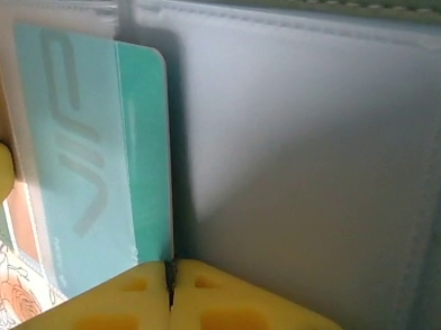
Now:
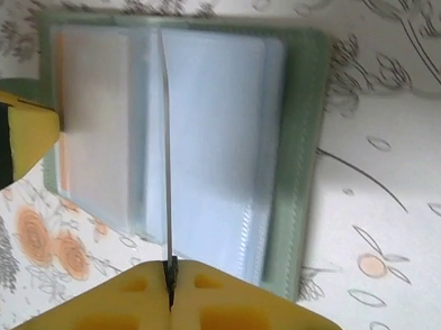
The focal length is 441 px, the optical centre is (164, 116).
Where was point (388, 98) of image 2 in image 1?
out of view
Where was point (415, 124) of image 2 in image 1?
out of view
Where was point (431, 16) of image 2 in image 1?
out of view
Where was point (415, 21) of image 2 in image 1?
out of view
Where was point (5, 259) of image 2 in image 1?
out of view
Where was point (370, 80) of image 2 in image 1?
out of view
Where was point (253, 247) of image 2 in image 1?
out of view
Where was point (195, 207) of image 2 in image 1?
hidden
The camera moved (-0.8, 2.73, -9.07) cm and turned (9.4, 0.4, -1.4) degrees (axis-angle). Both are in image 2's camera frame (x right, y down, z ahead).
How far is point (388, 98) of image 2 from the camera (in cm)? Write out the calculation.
Match in image 1: out of view, so can't triangulate
Depth by eye ≈ 13.3 cm
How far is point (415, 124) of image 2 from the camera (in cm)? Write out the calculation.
Match in image 1: out of view, so can't triangulate
Depth by eye ≈ 12.9 cm
